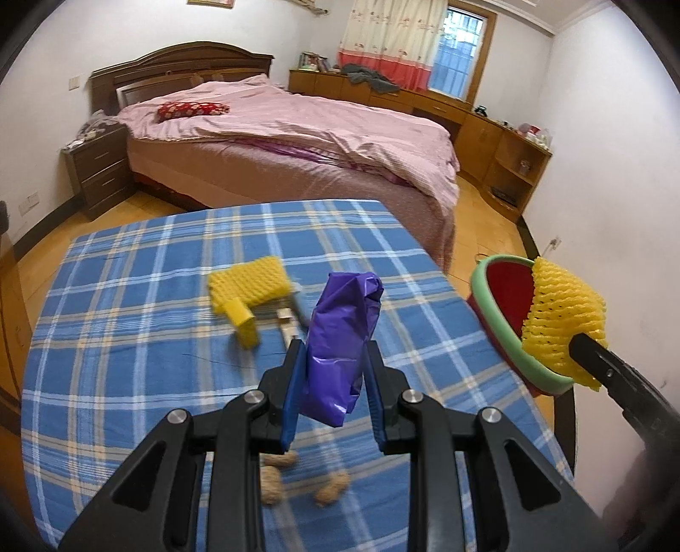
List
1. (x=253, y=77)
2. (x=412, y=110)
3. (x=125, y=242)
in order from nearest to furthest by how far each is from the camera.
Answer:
(x=125, y=242)
(x=253, y=77)
(x=412, y=110)

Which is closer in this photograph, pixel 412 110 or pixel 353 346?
pixel 353 346

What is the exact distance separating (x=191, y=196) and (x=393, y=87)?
2.591 meters

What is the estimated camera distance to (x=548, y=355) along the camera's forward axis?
4.83 inches

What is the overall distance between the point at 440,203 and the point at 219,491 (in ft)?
2.720

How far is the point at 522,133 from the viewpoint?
188.0 cm

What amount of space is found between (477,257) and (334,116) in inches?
47.44

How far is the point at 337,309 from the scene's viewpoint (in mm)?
124

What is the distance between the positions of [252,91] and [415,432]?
2.506 metres

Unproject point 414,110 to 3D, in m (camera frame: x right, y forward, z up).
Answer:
(0.899, 2.466, 1.977)

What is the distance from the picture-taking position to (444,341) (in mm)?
257

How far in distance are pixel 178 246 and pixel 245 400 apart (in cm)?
29.3

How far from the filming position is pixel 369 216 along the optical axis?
41.4cm

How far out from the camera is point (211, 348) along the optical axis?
20.9 cm

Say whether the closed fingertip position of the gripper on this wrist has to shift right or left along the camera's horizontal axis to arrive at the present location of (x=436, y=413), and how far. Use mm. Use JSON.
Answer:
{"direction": "right", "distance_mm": 30}

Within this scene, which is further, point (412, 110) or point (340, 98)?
point (340, 98)

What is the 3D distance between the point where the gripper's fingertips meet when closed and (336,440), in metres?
0.097

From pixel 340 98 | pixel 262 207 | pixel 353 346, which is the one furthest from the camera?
pixel 340 98

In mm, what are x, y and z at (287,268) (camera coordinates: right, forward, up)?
(-56, 298, 13)

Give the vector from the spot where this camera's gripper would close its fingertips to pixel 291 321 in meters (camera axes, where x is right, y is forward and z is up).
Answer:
(-0.042, 0.110, -0.004)

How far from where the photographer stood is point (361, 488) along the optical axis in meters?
0.146

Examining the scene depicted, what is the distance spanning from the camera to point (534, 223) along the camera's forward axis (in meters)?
1.660

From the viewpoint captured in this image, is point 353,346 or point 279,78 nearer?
point 353,346

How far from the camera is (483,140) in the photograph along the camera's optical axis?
7.199 feet

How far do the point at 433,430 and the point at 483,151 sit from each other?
10.005ft

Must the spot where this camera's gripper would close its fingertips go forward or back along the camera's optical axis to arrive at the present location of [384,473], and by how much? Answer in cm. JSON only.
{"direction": "forward", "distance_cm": 2.6}

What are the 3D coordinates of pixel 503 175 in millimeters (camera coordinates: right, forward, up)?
(1688, 2105, 1067)
